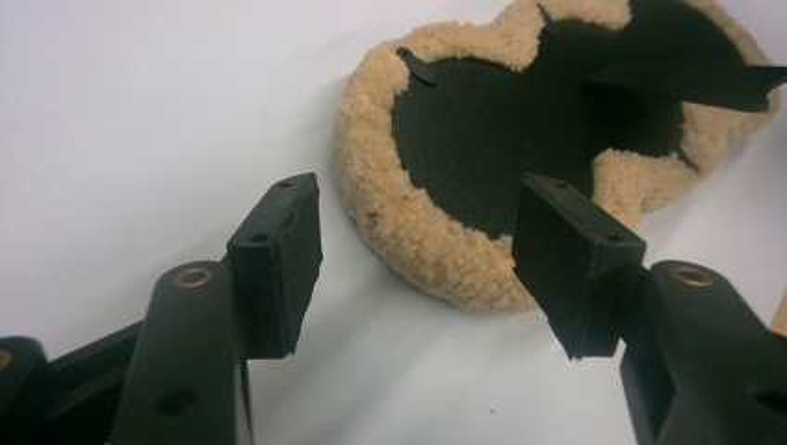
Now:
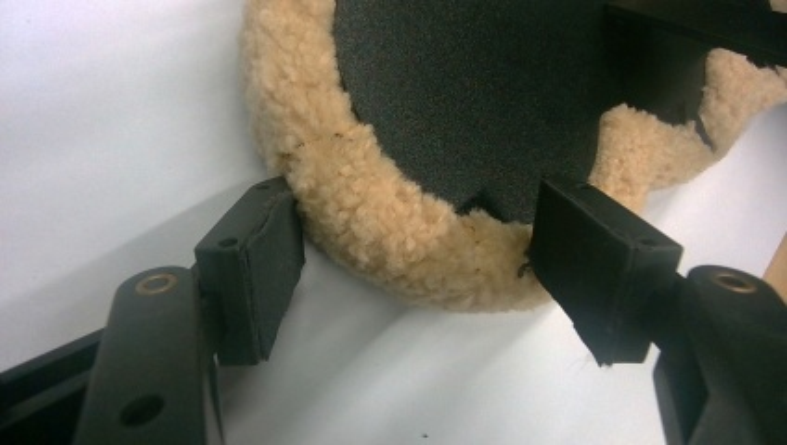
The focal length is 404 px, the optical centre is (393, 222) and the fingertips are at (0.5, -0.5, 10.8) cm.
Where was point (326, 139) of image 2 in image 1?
[398, 201]
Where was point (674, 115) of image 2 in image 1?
[657, 150]
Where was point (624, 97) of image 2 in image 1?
[611, 143]
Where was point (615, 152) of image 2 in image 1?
[607, 184]
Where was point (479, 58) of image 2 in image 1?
[492, 134]
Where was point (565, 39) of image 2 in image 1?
[556, 108]
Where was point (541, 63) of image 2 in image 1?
[539, 130]
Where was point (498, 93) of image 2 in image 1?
[508, 155]
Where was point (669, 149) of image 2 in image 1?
[654, 176]
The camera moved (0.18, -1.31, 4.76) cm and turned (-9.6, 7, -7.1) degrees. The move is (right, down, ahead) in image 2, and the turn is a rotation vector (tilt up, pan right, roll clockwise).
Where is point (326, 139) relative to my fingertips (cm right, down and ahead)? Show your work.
In image 1: (398, 201)
Lens distortion: small
Corrected for the turn = (398, 201) rotated by (9.6, -7, 7.1) degrees = (355, 129)
Shift in x = 355 − 326 = 29 px
Pixels from centre = 355 − 393 = -38 px
Depth = (focal length × move right − pixels from centre × move ahead) / shift = (404 × 0.18 − (-38) × 4.76) / 29 = (72.72 − (-180.88)) / 29 = 253.6 / 29 = 8.7 cm
Right of the camera = (x − centre x) × depth / focal length = (326 − 393) × 8.7 / 404 = -1.4 cm
Down from the camera = (y − centre y) × depth / focal length = (139 − 222) × 8.7 / 404 = -1.8 cm
Offset = (right, down, depth) − fingertips = (-1.4, -1.8, 8.7) − (0.5, -0.5, 10.8) = (-1.9, -1.3, -2.1) cm
Between the fingers? no
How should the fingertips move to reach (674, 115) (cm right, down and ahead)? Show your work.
In image 1: (657, 150)
Lens distortion: small
Corrected for the turn = (657, 150) rotated by (9.6, -7, 7.1) degrees = (610, 115)
Shift in x = 610 − 674 = -64 px
Pixels from centre = 610 − 393 = 217 px
Depth = (focal length × move right − pixels from centre × move ahead) / shift = (404 × 0.18 − 217 × 4.76) / (-64) = (72.72 − 1032.92) / (-64) = -960.2 / (-64) = 15.0 cm
Right of the camera = (x − centre x) × depth / focal length = (674 − 393) × 15.0 / 404 = 10.4 cm
Down from the camera = (y − centre y) × depth / focal length = (115 − 222) × 15.0 / 404 = -4.0 cm
Offset = (right, down, depth) − fingertips = (10.4, -4.0, 15.0) − (0.5, -0.5, 10.8) = (9.9, -3.5, 4.2) cm
Between the fingers? no
